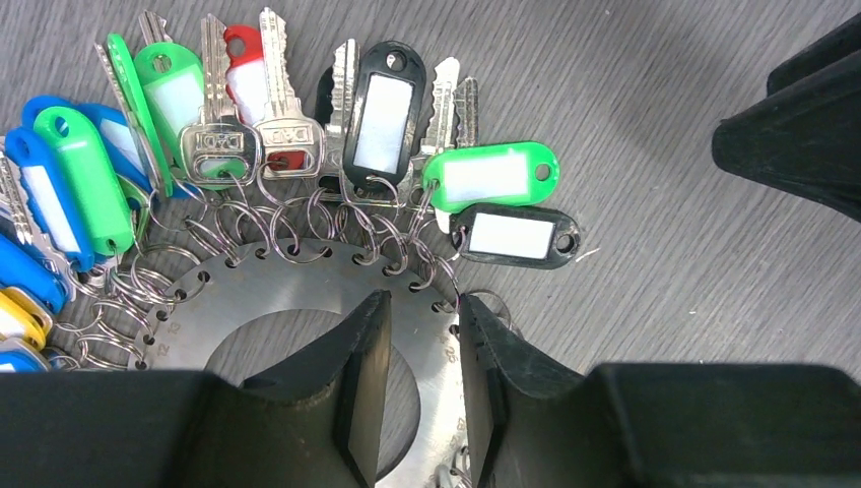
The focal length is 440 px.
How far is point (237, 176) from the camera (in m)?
0.147
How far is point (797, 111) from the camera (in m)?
0.088
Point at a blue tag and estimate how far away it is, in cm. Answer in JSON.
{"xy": [27, 151], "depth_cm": 13.8}
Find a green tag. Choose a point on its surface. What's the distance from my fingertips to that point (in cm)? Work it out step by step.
Where the fingertips would meet: pixel (423, 299), depth: about 14.9 cm
Green tag: pixel (504, 173), depth: about 15.0 cm
Ahead = object depth - fingertip depth = 15.0 - 14.9 = 0.1 cm
Right of the fingertips: about 2.8 cm
Down from the fingertips: about -4.3 cm
Straight-line distance = sqrt(ahead^2 + right^2 + down^2) = sqrt(0.1^2 + 2.8^2 + (-4.3)^2) = 5.1 cm
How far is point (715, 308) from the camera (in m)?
0.173
